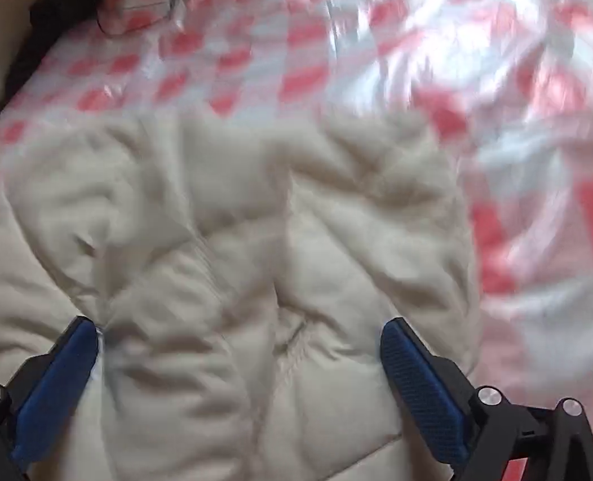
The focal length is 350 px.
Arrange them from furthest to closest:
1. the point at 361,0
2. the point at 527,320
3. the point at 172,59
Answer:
the point at 172,59 → the point at 361,0 → the point at 527,320

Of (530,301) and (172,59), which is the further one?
(172,59)

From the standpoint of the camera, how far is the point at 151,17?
55.8cm

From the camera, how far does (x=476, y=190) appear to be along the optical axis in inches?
7.58

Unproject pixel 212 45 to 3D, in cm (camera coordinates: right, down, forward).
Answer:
(-11.4, -29.0, 44.8)

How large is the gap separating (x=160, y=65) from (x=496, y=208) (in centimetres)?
52.2

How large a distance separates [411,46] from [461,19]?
0.086 meters

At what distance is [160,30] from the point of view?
0.521 m

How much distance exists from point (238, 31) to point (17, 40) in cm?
74.6

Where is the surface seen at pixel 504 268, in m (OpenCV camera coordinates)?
(0.116, 0.016, 0.168)

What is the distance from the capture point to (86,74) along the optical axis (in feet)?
1.757

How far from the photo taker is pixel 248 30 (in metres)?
0.432

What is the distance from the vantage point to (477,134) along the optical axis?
0.684ft

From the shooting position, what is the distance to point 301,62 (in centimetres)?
32.1

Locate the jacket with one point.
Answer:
[229, 252]

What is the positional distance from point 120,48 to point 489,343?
0.731 metres

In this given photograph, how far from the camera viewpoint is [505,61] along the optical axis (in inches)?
9.10
